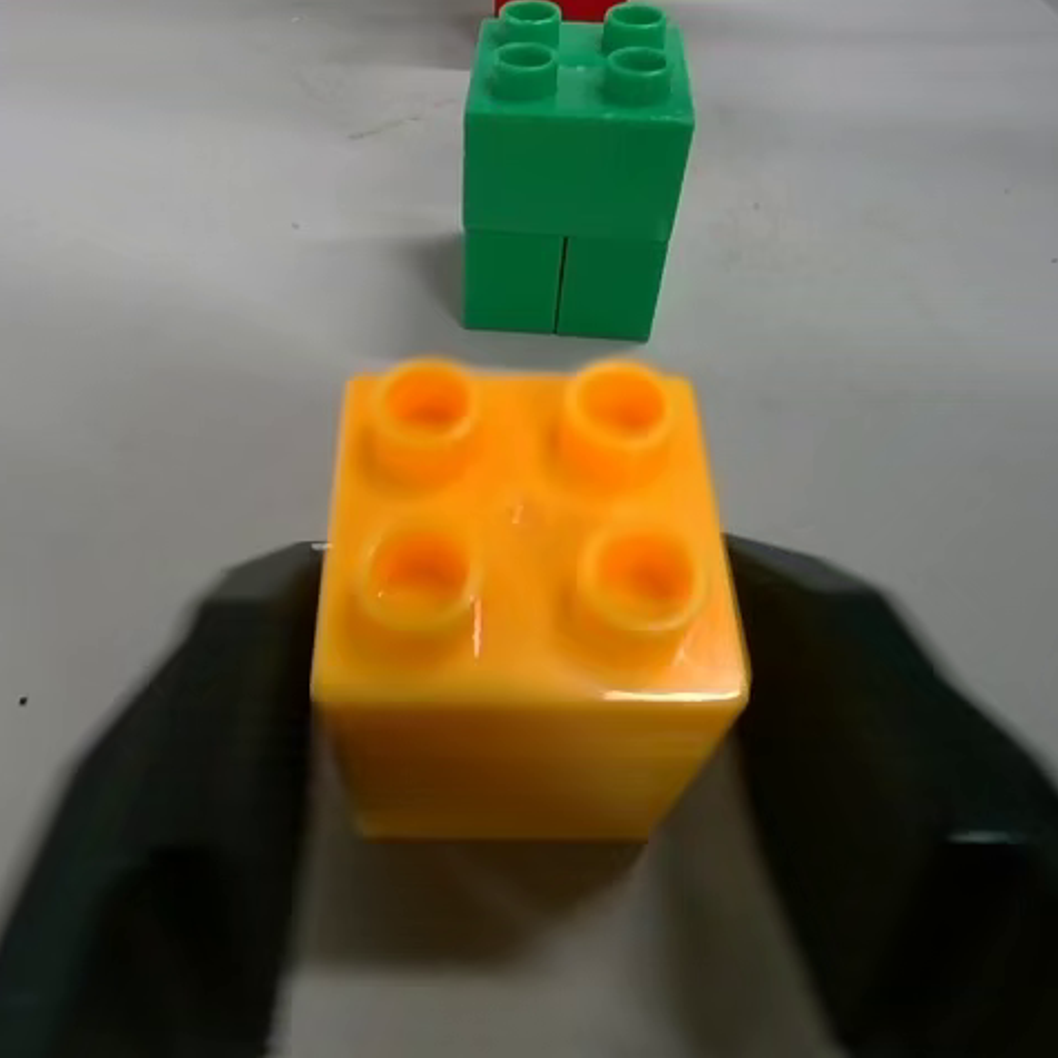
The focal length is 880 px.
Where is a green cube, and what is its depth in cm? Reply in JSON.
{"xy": [578, 179], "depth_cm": 12.4}
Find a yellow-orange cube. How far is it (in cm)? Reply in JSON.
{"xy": [526, 635], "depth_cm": 7.1}
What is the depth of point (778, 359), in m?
0.138
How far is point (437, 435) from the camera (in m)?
0.079
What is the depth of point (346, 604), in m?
0.074
